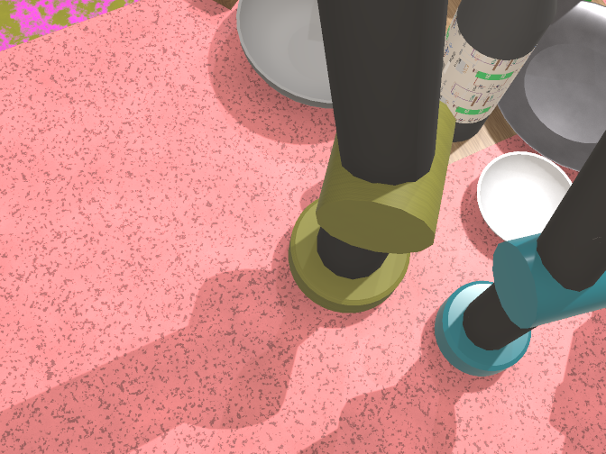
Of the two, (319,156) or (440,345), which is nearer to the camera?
(440,345)

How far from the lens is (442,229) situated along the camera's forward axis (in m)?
0.728

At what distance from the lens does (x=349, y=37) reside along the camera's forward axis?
353mm

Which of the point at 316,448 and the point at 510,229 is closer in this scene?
the point at 316,448

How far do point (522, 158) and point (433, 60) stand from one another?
15.62 inches

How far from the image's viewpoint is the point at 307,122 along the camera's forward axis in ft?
2.478

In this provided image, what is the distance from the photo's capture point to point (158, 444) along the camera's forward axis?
0.629m

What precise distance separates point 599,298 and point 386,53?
257 millimetres

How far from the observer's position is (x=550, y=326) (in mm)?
702

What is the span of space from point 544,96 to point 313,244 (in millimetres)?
321

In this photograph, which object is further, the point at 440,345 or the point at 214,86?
the point at 214,86

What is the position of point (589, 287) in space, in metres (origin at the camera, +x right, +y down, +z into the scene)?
(0.194, 0.041, 0.495)

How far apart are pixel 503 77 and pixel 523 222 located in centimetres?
15.9

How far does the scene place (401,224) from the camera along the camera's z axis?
0.495 meters

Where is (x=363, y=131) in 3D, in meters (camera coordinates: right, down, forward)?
(0.035, -0.055, 0.426)

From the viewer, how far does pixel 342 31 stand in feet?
1.155

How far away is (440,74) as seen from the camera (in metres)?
0.411
